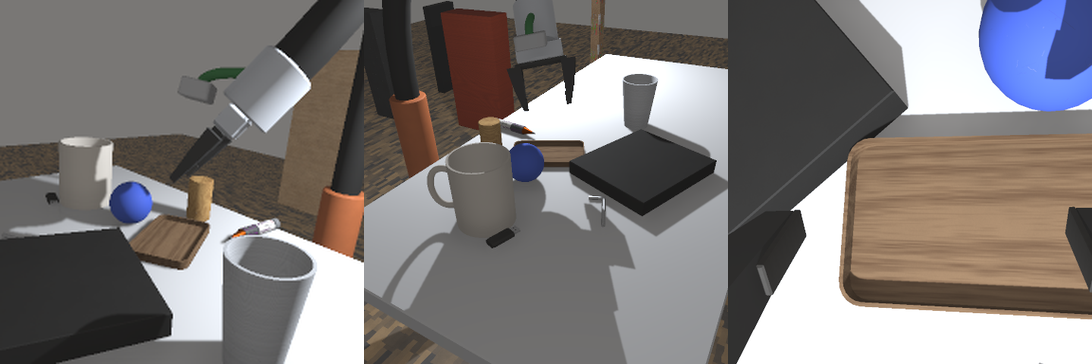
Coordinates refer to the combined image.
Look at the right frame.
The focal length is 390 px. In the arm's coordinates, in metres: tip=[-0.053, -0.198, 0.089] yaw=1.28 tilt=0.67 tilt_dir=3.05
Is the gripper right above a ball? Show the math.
Ball: at (1055, 49)
Spot straight below the gripper: (975, 232)
Offset right in the image ≈ 0.037 m
Offset up in the image ≈ 0.067 m
Image right, in the arm's axes = (cos(yaw), sin(yaw)) = (cos(1.28), sin(1.28)) = (0.287, 0.958)
Image up, in the arm's axes = (-sin(yaw), cos(yaw)) = (-0.958, 0.287)
Move = offset right × image right + offset up × image up = 0.037 × (0.287, 0.958) + 0.067 × (-0.958, 0.287) = (-0.054, 0.055) m
Target = tip + move = (-0.053, -0.198) + (-0.054, 0.055) = (-0.107, -0.143) m
Length of the move = √((-0.054)² + 0.055²) = 0.077 m
Lined up (within 0.02 m)? 0.077 ≥ 0.02, so no
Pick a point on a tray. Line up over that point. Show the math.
Tray: at (974, 221)
Spot straight below the gripper: (975, 232)
Offset right in the image ≈ 0.000 m
Offset up in the image ≈ 0.005 m
Image right, in the arm's axes = (cos(yaw), sin(yaw)) = (cos(1.28), sin(1.28)) = (0.287, 0.958)
Image up, in the arm's axes = (-sin(yaw), cos(yaw)) = (-0.958, 0.287)
Move = offset right × image right + offset up × image up = 0.000 × (0.287, 0.958) + 0.005 × (-0.958, 0.287) = (-0.005, 0.001) m
Target = tip + move = (-0.053, -0.198) + (-0.005, 0.001) = (-0.058, -0.197) m
Length of the move = √((-0.005)² + 0.001²) = 0.005 m
Already lined up (within 0.02 m)? 0.005 < 0.02, so yes
